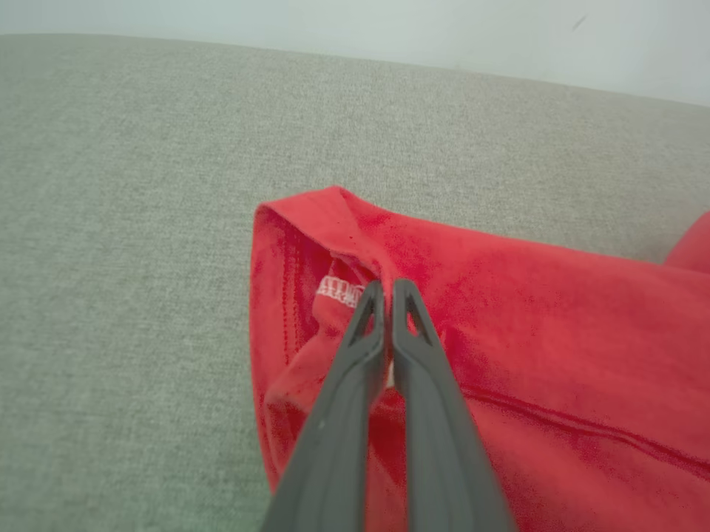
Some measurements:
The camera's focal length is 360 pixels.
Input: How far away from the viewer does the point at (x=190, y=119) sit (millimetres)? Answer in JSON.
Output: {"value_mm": 204}
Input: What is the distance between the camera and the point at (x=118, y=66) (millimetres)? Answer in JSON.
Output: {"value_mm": 241}
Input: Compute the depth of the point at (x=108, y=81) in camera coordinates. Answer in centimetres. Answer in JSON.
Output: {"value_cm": 22.8}
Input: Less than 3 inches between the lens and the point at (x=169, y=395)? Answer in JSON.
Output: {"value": false}
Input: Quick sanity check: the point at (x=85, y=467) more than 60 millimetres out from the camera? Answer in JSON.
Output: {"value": true}
